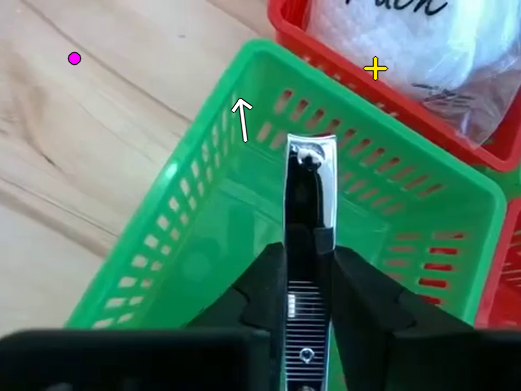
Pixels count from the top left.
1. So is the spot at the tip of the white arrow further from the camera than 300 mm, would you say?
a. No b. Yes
a. No
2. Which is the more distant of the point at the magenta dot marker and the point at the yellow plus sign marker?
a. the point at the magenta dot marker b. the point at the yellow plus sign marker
a. the point at the magenta dot marker
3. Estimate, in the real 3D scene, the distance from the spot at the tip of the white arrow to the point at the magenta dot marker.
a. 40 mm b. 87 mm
b. 87 mm
